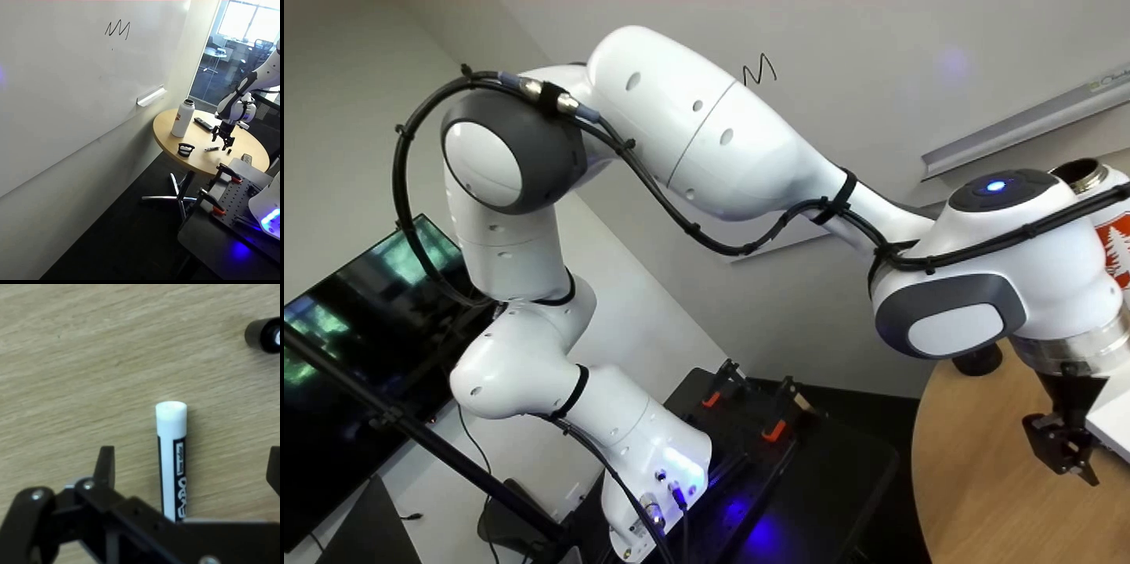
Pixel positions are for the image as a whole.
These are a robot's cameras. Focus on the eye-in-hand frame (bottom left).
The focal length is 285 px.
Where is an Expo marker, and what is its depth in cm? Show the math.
Position in the image: (171, 459)
Edges: (159, 461), (184, 461)
Apparent span = 184 − 159 = 25 px
True span ≈ 1.5 cm
Distance from the camera = focal length × true span / apparent span = 285 × 1.5 / 25 = 17.1 cm
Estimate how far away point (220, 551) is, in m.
0.074
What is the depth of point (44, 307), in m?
0.158
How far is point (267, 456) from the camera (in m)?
0.194
